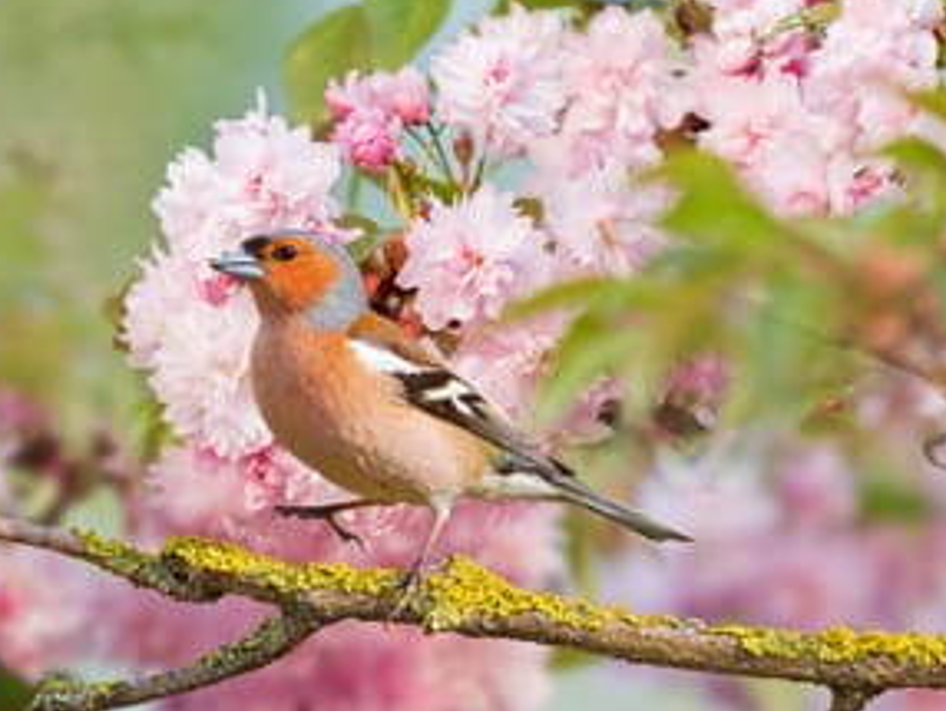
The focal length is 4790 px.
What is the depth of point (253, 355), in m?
1.25
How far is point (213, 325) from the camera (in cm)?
126.9
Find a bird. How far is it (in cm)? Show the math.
Pixel: (382, 398)
Opposite edges: (210, 262), (689, 540)
Apparent span = sqrt((689 - 210)**2 + (540 - 262)**2) = 554 px
Physical span ~ 14.3 cm
Depth = focal length * physical span / apparent span = 4790 * 14.3 / 554 = 123.6 cm
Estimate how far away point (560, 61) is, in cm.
131.9
